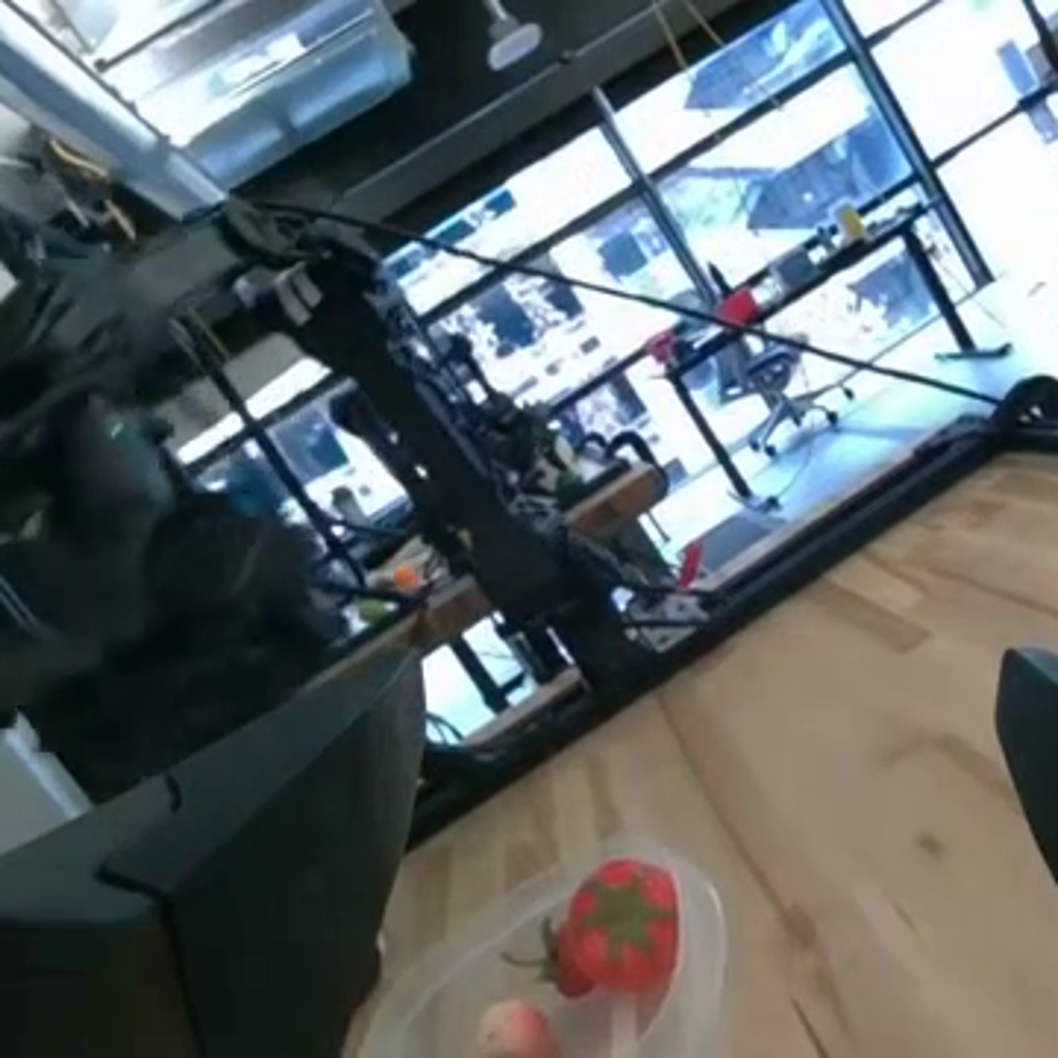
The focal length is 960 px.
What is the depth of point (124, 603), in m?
0.399
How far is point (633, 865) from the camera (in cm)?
42.8
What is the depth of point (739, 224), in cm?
414.8
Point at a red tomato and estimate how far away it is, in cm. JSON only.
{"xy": [624, 909], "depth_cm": 40.9}
